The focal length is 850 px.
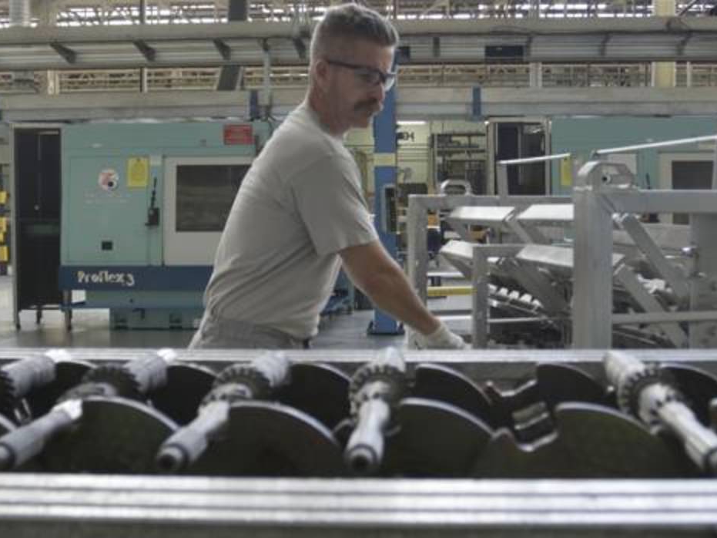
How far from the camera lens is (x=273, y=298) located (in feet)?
6.16

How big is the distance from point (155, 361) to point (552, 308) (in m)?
2.88

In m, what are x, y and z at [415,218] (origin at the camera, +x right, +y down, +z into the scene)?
(0.30, -0.27, 4.49)

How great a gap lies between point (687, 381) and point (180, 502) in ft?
2.37

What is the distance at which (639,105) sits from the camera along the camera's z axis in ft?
20.5

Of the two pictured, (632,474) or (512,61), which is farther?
(512,61)

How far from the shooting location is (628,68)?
14.6 metres

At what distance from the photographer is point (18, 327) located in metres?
7.69

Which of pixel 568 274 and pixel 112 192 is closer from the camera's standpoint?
pixel 568 274

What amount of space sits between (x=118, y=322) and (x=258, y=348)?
6.02 metres

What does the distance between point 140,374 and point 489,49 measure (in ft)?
18.0

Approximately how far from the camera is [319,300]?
1.92m

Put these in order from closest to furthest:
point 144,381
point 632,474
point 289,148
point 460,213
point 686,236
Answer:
point 632,474, point 144,381, point 289,148, point 686,236, point 460,213

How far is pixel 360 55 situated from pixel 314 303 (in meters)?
0.55

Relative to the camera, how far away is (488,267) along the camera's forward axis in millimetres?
3950

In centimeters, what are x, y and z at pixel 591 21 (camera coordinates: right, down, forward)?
(161, -171, 581)

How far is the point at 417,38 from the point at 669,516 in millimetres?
5620

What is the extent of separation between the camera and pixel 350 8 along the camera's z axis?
1788 mm

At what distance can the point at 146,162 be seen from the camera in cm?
714

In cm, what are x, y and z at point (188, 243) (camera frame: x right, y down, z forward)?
(-142, -22, 710)

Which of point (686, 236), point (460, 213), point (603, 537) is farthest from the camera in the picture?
point (460, 213)

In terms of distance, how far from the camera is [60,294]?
307 inches

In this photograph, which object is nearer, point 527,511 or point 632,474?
point 527,511
